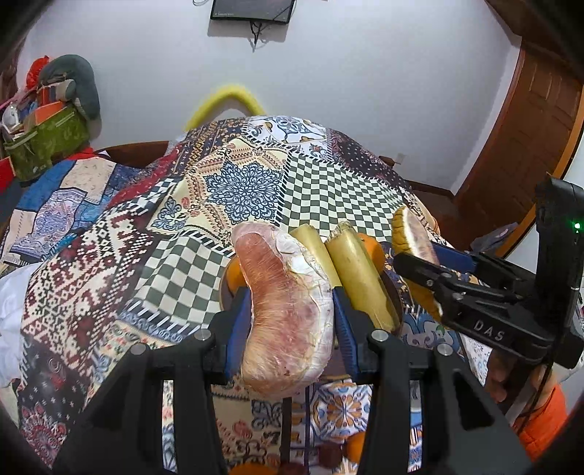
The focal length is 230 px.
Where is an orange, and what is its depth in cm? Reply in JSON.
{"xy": [374, 248], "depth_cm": 23.2}
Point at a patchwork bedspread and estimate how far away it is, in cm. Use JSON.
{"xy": [141, 276], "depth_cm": 18.4}
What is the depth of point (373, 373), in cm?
6.1
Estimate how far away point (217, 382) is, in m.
0.063
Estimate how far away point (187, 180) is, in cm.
28.5
